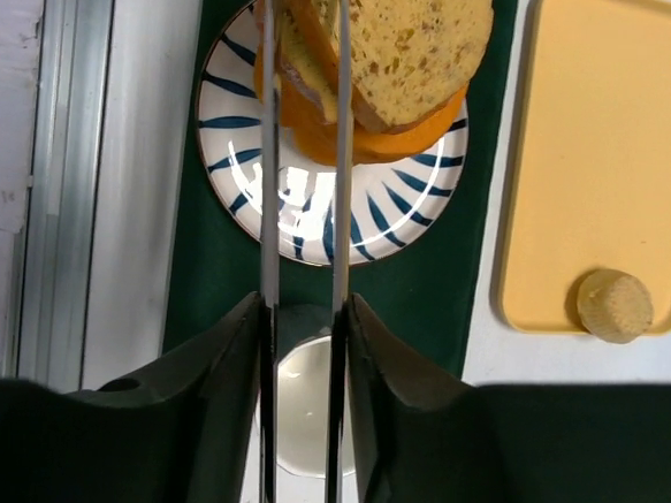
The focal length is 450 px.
closer to viewer pixel (386, 264) vs pixel (658, 196) = Pixel (386, 264).
foreground pick, pixel (164, 478) vs pixel (166, 160) = Pixel (164, 478).
pixel (195, 31)–pixel (164, 478) distance = 31.9 cm.
more distant of pixel (595, 365) / pixel (108, 263) = Pixel (595, 365).
